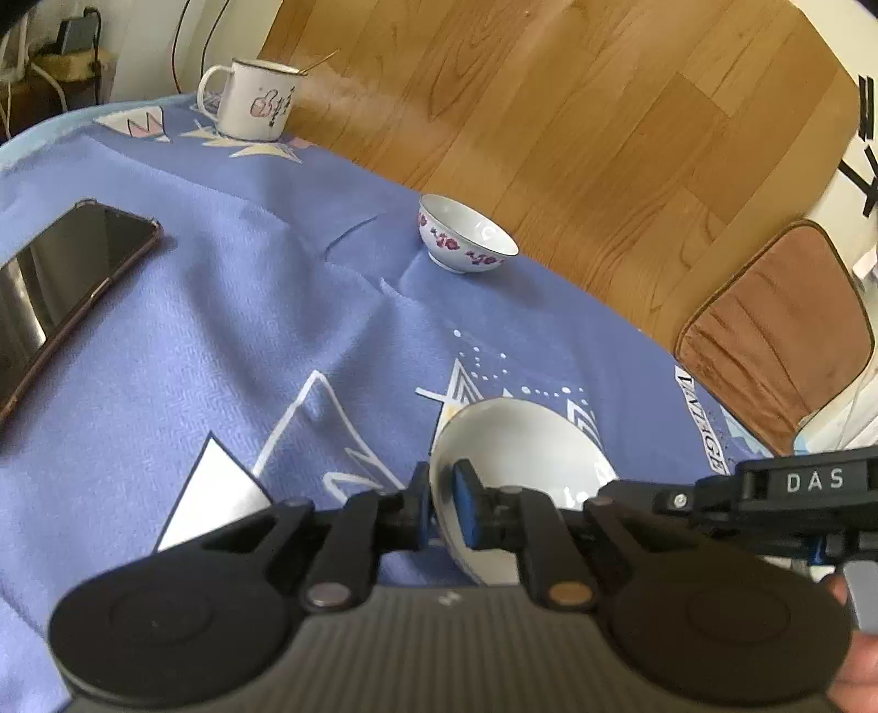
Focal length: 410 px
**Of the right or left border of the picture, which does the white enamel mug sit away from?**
Right.

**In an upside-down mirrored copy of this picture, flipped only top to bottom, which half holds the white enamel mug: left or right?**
Left.

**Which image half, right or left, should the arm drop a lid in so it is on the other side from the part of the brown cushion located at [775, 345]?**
Left.

